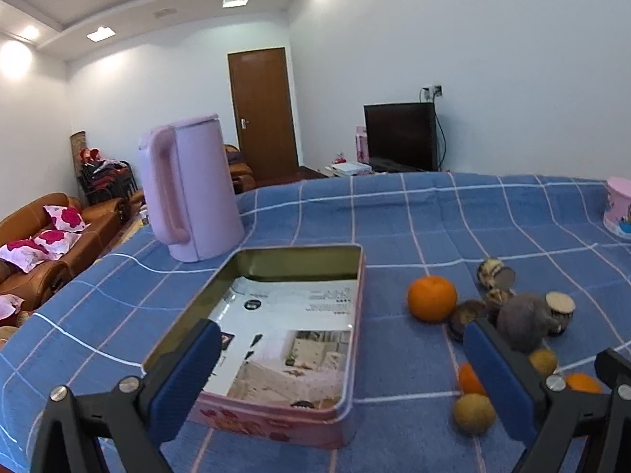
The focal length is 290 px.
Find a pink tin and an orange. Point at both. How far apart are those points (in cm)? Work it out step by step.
Pink tin: pixel (281, 382), depth ≈ 20.2 cm
Orange: pixel (433, 296), depth ≈ 24.0 cm
Gap in the image plane ≈ 13.9 cm
Depth gap = 24.0 - 20.2 = 3.8 cm
Distance = √(gap in the image plane² + depth gap²) = √(13.9² + 3.8²) = 14.4 cm
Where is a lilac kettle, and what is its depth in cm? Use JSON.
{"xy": [183, 157], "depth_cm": 35.3}
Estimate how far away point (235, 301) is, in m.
0.299
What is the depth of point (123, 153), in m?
3.173
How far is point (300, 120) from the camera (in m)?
4.099
